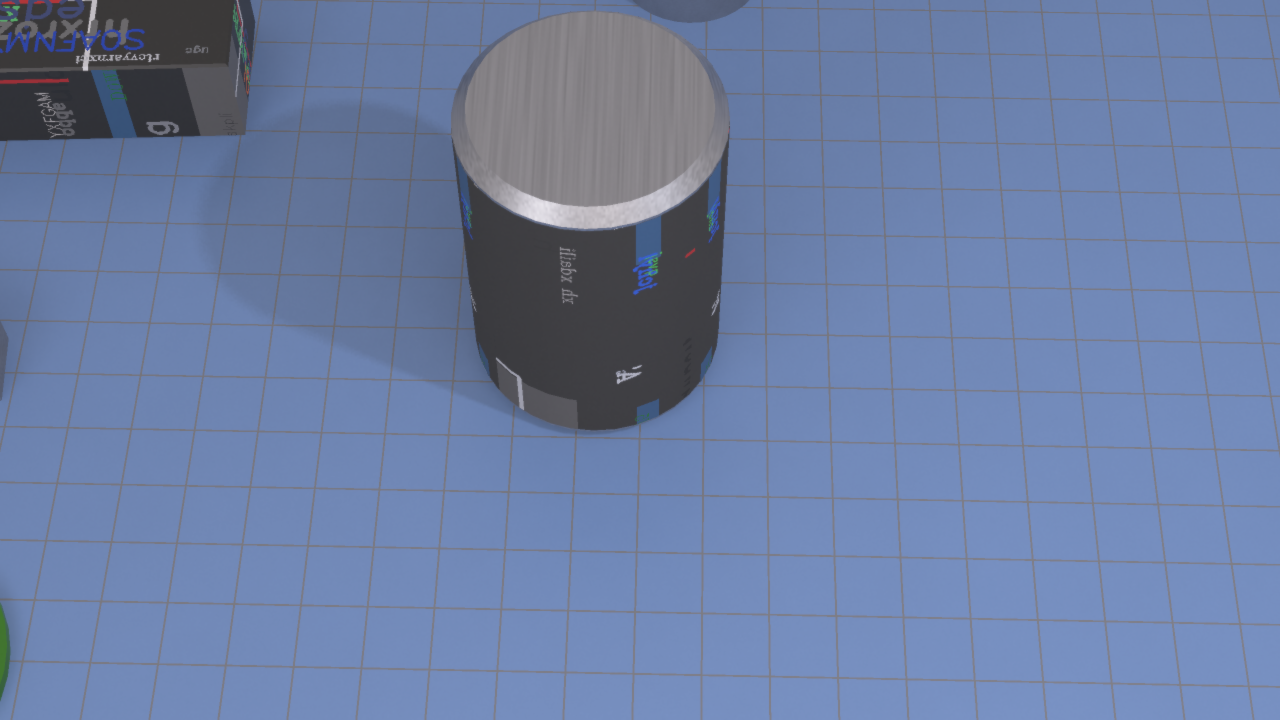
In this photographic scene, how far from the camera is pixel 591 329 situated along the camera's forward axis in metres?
0.58

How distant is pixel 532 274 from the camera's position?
569 millimetres

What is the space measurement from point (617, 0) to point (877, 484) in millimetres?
204

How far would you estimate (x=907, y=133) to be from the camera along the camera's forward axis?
2.287ft

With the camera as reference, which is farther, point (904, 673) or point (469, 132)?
point (904, 673)

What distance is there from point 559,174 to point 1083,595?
19.5 cm

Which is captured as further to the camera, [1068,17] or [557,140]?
[1068,17]

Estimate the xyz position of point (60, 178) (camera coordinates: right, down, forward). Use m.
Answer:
(-0.187, -0.058, 0.688)

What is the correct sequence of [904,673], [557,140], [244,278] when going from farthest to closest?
[244,278] > [904,673] > [557,140]

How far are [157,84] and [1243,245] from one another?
34.6 centimetres

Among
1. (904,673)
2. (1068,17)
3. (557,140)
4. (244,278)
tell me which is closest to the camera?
(557,140)

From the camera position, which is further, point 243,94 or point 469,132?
point 243,94

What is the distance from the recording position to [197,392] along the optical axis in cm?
64.4

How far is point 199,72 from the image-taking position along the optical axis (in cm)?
66.9

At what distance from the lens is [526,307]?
584 mm

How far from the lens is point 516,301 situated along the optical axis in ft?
1.92

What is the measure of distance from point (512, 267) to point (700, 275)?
0.177 ft

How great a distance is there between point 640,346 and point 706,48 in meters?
0.16

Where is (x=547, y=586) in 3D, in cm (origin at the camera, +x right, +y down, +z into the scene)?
(-2.6, 6.5, 60.9)

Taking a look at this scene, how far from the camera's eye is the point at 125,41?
672 millimetres

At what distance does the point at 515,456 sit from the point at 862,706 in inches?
4.98

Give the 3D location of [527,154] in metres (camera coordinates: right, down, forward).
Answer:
(-0.029, -0.053, 0.554)

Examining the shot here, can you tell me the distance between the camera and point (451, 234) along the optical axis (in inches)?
26.59
